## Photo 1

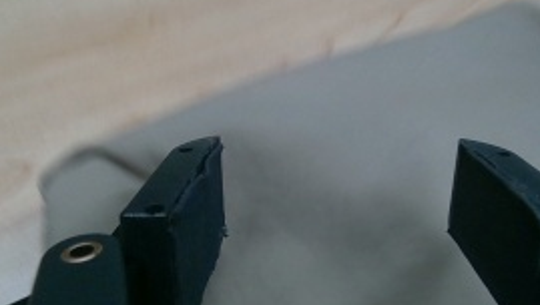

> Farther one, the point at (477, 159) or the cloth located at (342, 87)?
the cloth located at (342, 87)
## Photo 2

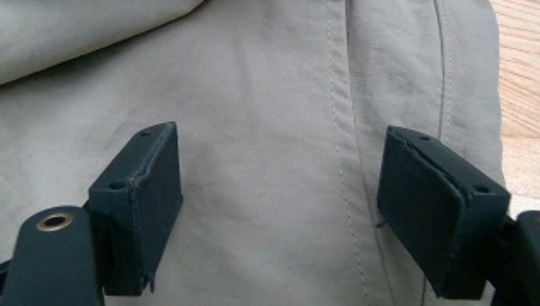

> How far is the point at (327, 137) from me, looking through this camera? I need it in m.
0.104 m
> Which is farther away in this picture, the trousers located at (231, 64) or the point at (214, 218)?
the trousers located at (231, 64)
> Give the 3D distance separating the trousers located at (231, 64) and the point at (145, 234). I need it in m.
0.066 m
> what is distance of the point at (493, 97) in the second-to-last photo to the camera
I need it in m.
0.241 m
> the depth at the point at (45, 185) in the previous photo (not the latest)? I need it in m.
0.175 m
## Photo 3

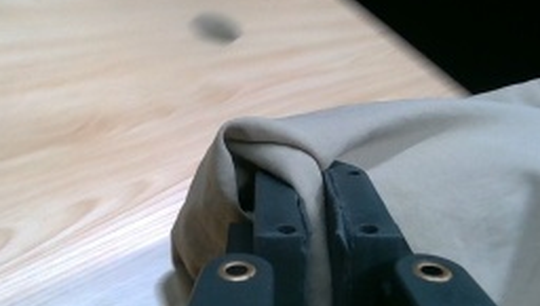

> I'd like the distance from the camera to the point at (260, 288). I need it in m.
0.069 m
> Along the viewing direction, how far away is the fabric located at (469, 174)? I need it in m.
0.166 m
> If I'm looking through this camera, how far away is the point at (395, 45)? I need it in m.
0.572 m
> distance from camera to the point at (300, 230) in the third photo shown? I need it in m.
0.083 m
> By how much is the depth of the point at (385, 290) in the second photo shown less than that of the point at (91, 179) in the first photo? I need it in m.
0.091 m
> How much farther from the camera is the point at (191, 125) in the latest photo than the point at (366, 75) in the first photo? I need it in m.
0.111 m
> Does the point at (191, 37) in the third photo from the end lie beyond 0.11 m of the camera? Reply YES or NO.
YES
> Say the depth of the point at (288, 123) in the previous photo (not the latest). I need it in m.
0.105 m
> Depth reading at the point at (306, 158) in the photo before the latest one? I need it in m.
0.102 m
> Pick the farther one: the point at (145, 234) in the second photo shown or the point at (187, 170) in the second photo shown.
the point at (187, 170) in the second photo shown
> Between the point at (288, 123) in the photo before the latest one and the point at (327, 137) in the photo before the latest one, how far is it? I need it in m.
0.012 m
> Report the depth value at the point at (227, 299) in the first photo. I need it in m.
0.159 m
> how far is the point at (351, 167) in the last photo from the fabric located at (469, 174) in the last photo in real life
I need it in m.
0.067 m
